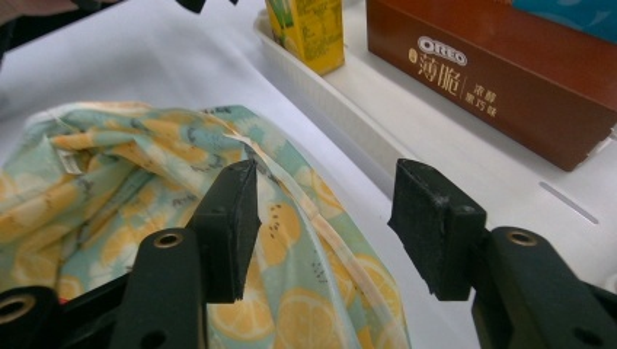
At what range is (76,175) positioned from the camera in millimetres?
221

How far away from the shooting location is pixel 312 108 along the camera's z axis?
0.27 metres

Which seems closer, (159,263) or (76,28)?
(159,263)

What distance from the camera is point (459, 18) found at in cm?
21.5

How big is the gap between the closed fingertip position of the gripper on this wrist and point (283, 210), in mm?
22

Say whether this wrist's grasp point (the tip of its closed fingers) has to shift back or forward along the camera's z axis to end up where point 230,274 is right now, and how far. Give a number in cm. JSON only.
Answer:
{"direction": "back", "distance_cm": 3.8}

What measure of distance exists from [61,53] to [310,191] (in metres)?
0.41

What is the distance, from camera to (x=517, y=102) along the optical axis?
0.20m

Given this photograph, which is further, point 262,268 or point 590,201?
point 590,201

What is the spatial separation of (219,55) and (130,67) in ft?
0.35

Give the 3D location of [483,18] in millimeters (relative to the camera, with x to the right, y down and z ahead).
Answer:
(118, -105, 210)

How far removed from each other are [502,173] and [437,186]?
0.508 ft

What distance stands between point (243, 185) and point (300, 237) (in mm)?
41

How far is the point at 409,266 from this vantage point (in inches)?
7.27

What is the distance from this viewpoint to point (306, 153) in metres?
0.24

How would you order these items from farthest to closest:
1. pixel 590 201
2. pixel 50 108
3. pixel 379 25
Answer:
pixel 50 108, pixel 379 25, pixel 590 201

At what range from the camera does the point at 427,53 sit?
9.14 inches

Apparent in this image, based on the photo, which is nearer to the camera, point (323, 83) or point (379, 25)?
point (323, 83)

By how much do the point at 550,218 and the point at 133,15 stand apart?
1.658 feet

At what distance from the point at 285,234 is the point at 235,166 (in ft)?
0.12

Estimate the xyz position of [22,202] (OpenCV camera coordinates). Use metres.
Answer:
(-0.168, 0.017, 0.185)

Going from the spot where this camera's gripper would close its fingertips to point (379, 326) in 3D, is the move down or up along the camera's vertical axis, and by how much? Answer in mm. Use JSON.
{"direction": "down", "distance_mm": 60}

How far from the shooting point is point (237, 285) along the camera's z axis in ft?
0.25

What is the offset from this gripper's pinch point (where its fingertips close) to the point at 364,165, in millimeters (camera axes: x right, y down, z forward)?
(32, -13, 116)

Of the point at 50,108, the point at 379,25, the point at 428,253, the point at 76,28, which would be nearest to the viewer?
the point at 428,253

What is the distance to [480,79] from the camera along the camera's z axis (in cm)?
20.7

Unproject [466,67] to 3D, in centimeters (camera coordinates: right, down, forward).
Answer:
(10.7, -7.2, 21.1)
